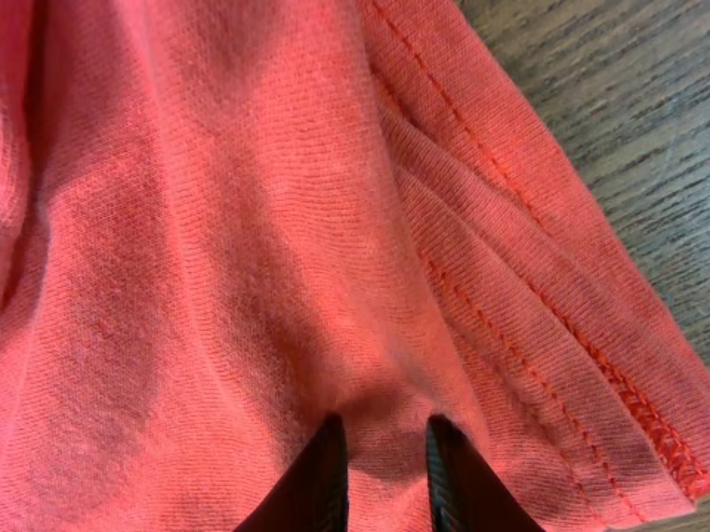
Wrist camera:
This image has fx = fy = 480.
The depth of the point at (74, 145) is 0.082 metres.
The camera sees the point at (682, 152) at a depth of 0.069 metres.
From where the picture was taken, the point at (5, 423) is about 0.108 metres away.
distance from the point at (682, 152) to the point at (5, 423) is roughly 0.139 metres
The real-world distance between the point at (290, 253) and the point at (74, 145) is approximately 0.039 metres.
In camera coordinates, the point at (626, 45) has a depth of 0.065 metres.
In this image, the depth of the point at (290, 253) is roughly 0.082 metres.
